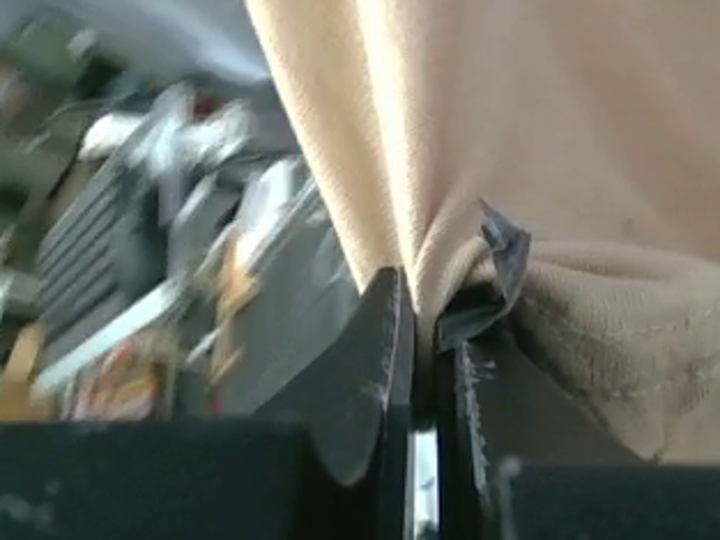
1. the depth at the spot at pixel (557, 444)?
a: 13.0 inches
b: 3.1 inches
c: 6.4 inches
b
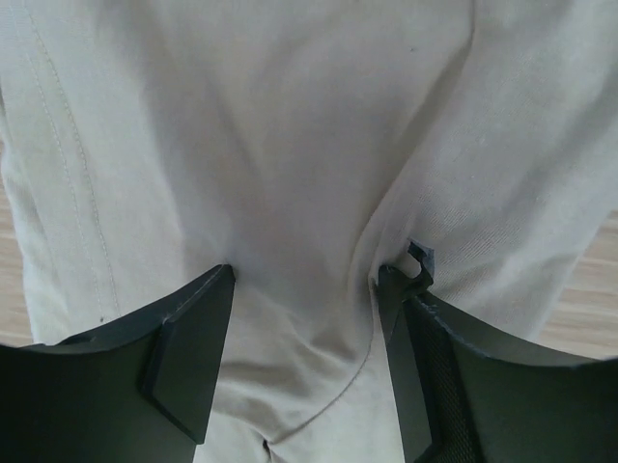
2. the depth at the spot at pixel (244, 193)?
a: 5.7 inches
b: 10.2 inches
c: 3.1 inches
a
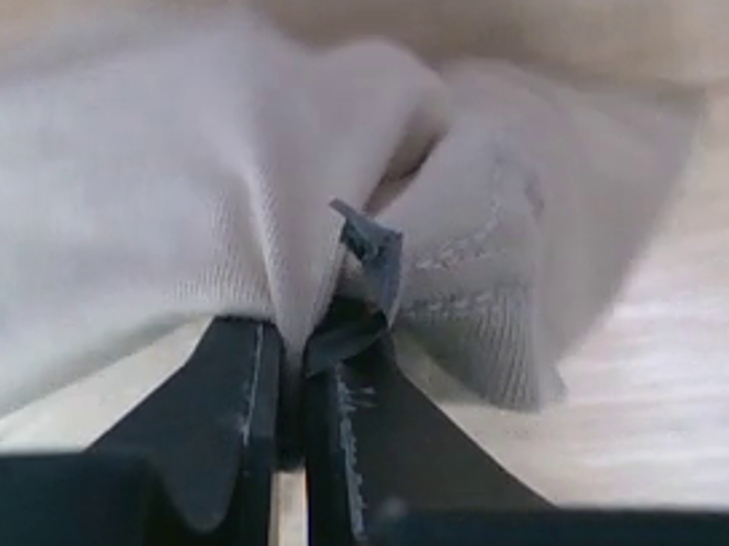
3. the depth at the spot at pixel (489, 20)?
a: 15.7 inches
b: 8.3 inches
a
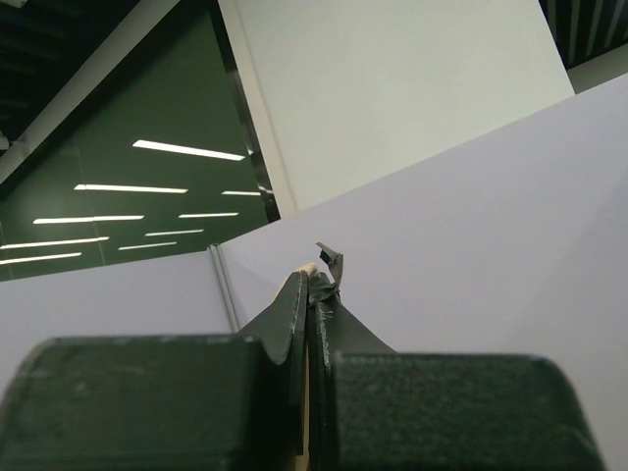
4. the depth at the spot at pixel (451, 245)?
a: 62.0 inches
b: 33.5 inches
b
